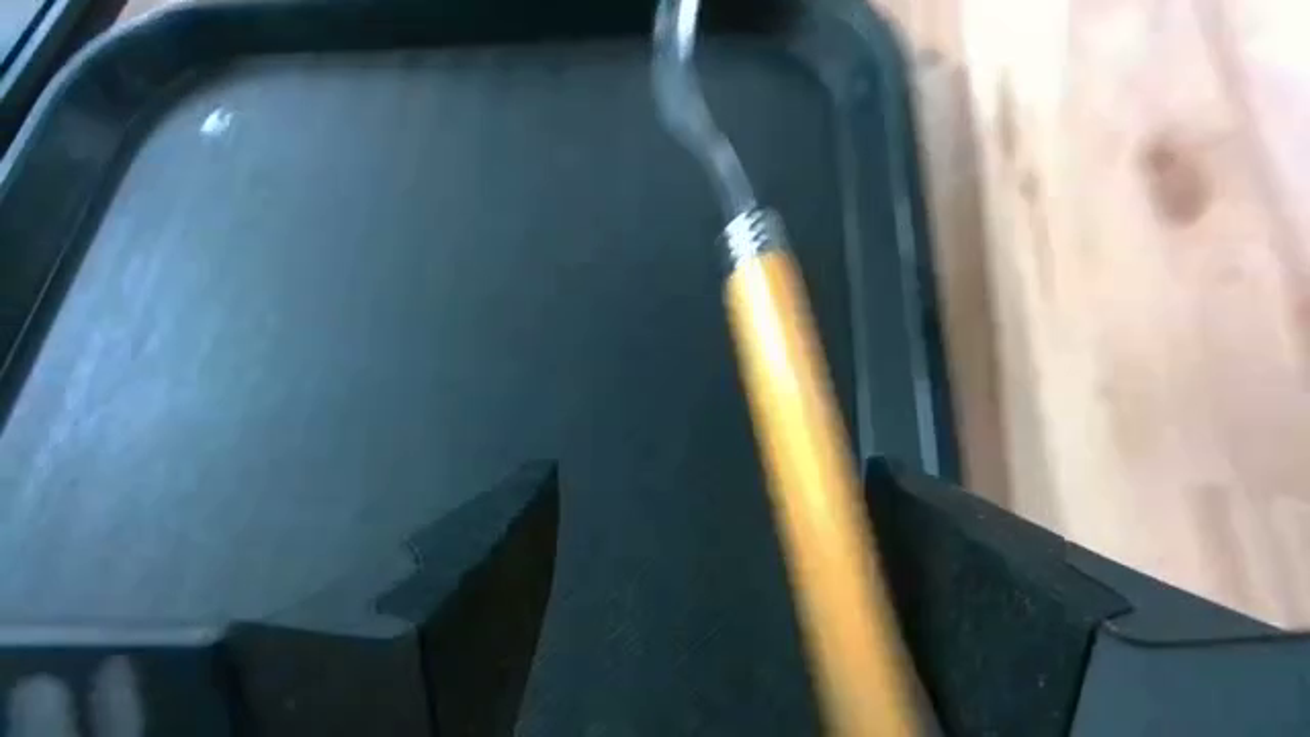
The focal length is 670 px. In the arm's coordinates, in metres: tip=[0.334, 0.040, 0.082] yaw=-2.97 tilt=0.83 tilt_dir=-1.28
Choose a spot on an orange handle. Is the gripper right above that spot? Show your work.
Orange handle: pixel (809, 492)
Going straight down, the gripper lands at: (735, 583)
Error right in the image ≈ 0.012 m
Error up in the image ≈ -0.005 m, ignoring height (the point only appears above the landing spot because of the viewpoint)
Image right, in the arm's axes = (cos(yaw), sin(yaw)) = (cos(-2.97), sin(-2.97)) = (-0.985, -0.171)
Image up, in the arm's axes = (-sin(yaw), cos(yaw)) = (0.171, -0.985)
Move = error right * image right + error up * image up = 0.012 * (-0.985, -0.171) + (-0.005) * (0.171, -0.985) = (-0.013, 0.003) m
Target = tip + move = (0.334, 0.040) + (-0.013, 0.003) = (0.321, 0.043) m
Distance to move = sqrt((-0.013)^2 + 0.003^2) = 0.013 m
Lined up (within 0.02 m)? 0.013 < 0.02, so yes
